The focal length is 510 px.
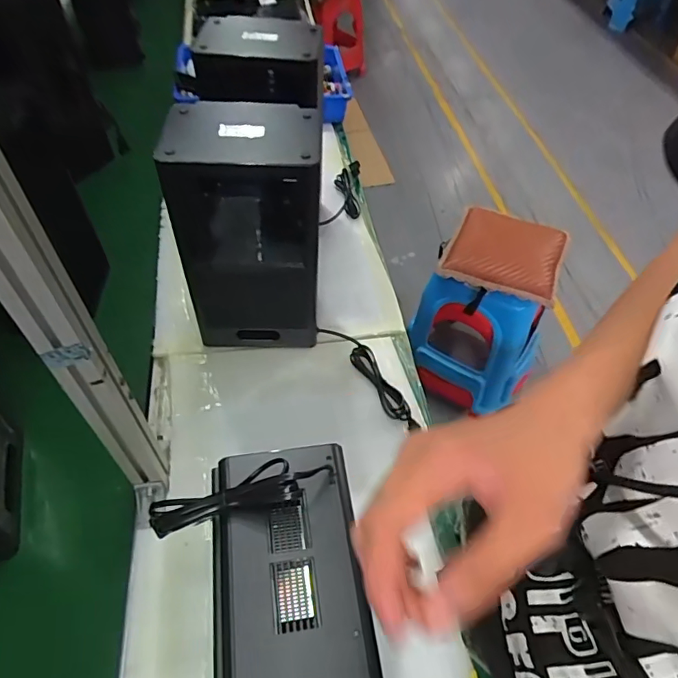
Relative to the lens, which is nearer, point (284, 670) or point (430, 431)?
point (430, 431)

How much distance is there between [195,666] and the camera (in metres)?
0.572

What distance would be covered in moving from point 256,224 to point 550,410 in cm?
49.3

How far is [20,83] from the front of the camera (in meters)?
0.967

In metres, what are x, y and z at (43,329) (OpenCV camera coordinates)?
(-0.252, -0.008, 0.430)

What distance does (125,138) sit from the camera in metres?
1.158

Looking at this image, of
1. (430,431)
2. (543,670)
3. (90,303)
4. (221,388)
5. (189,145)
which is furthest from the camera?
(90,303)

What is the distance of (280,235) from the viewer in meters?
0.675

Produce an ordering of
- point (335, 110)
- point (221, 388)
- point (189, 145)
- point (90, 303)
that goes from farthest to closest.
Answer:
point (335, 110) > point (90, 303) > point (221, 388) > point (189, 145)

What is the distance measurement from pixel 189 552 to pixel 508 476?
53.5 cm

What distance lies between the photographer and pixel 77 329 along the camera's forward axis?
447mm

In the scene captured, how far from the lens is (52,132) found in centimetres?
108.5

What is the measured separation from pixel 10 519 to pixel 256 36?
778 millimetres

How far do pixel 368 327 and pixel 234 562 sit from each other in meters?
0.523

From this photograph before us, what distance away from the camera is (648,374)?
0.940ft

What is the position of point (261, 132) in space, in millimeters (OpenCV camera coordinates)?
(-97, -257, 629)

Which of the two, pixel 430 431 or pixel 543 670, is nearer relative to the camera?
pixel 430 431

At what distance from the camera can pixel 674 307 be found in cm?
28.7

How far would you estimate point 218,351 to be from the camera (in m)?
0.844

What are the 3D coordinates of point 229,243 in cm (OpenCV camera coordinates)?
(-14.9, -13.0, 68.6)

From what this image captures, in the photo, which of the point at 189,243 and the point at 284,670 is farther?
the point at 189,243

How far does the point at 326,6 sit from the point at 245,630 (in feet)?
9.212

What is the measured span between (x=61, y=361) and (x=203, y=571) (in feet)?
1.070
